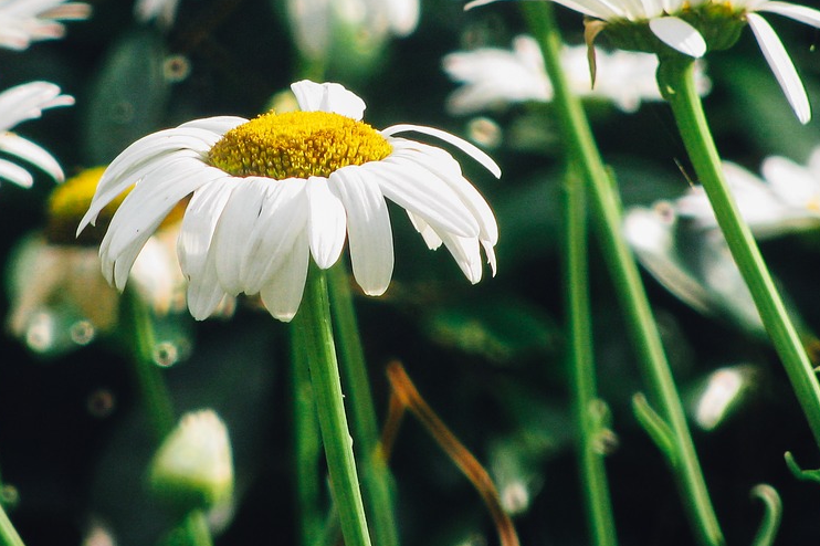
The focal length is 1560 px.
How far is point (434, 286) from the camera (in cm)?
39.8
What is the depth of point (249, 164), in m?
0.22
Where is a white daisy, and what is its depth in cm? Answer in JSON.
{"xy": [290, 199], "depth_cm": 21.0}
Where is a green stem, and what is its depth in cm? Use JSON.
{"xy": [370, 450], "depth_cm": 28.5}
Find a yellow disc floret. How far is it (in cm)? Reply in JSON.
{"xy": [297, 145], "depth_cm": 21.8}
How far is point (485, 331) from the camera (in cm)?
38.1
